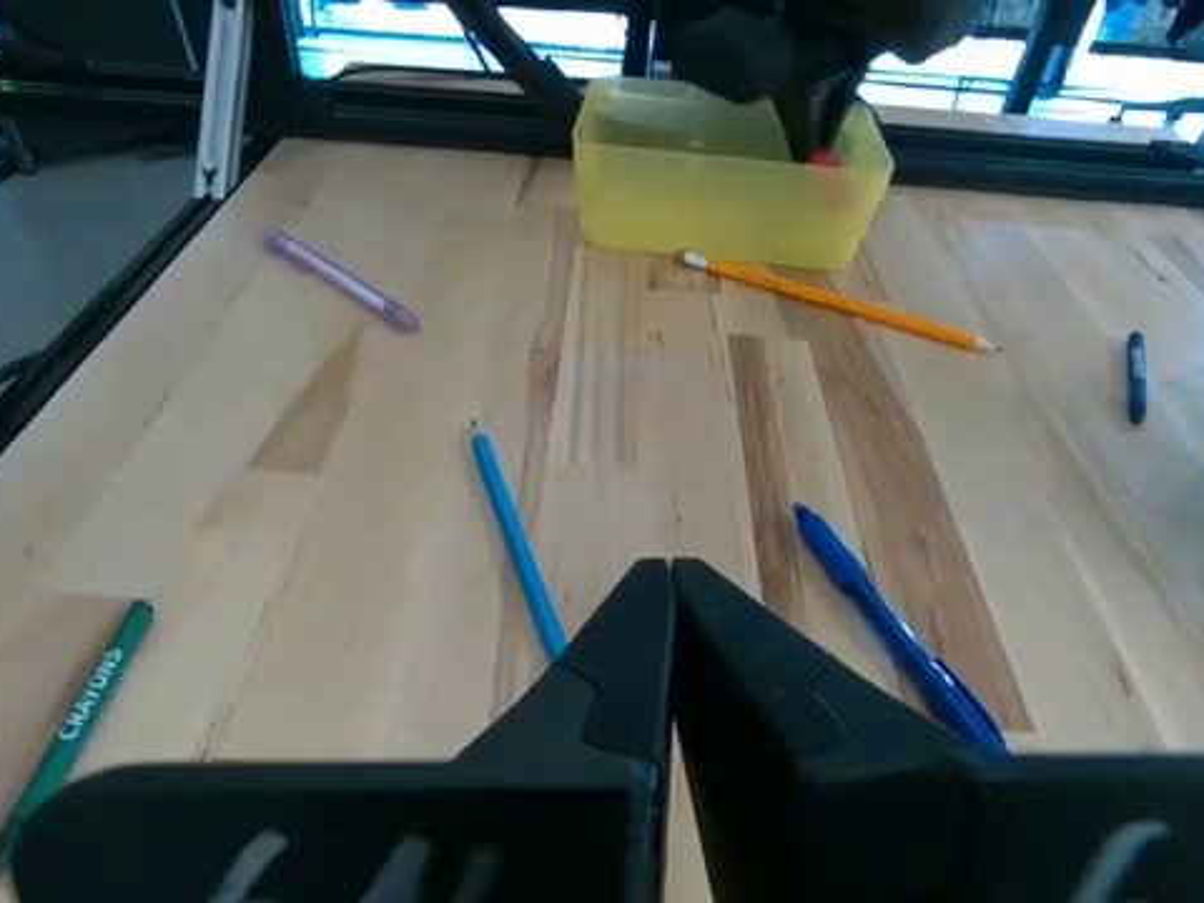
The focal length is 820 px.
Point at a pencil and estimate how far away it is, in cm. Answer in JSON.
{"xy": [881, 314], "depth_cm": 45.3}
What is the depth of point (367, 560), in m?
0.306
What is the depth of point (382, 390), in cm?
38.2
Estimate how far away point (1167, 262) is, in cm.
53.7
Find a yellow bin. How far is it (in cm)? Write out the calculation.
Position in the image: (693, 179)
Edge pixels: (574, 158), (886, 189)
Apparent size = √((886 − 574)² + (189 − 158)²) = 314 px
True size ≈ 17.8 cm
Depth = focal length × true size ÷ apparent size = 820 × 17.8 ÷ 314 = 46.5 cm
